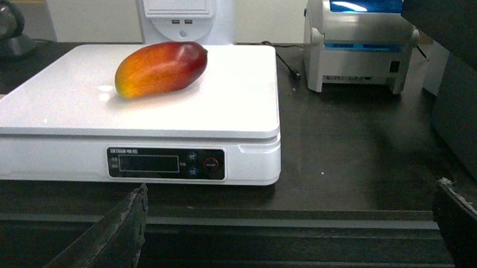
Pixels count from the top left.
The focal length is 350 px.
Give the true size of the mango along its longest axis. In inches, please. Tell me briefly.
Maybe 4.4 inches.

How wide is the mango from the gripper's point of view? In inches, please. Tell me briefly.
2.3 inches wide.

